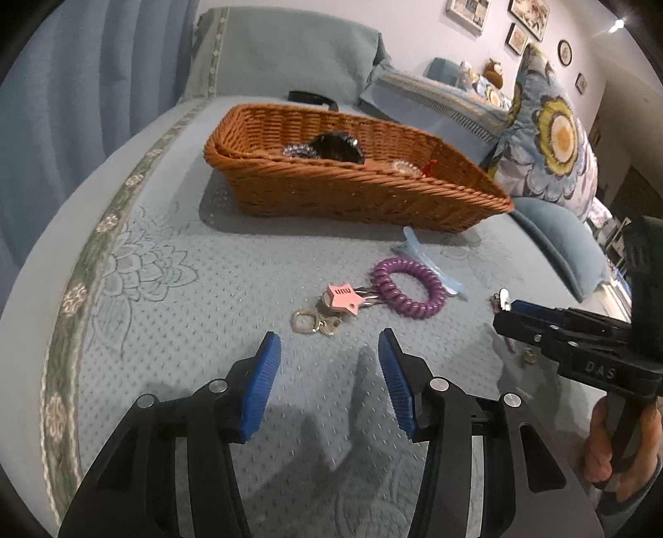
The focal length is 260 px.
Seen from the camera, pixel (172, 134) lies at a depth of 13.0 inches.
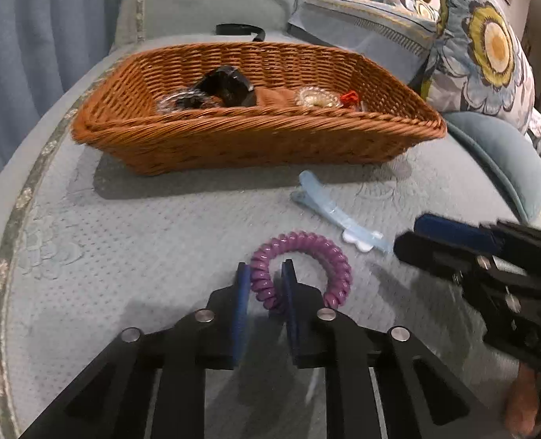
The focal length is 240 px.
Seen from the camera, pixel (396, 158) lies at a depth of 8.6 inches.
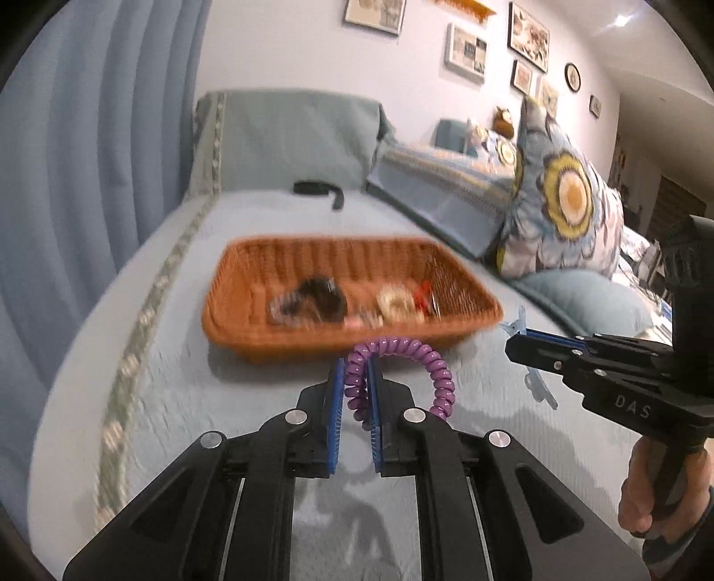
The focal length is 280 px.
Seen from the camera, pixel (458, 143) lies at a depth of 46.9 inches.
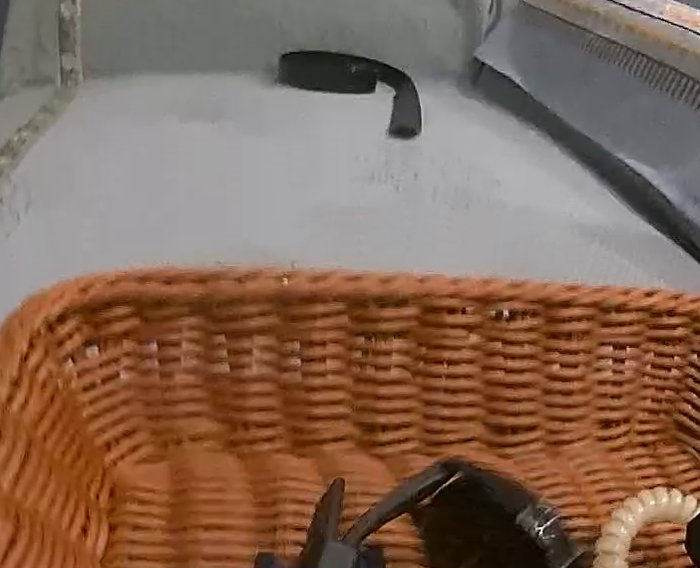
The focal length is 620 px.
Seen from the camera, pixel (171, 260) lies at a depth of 13.4 inches.
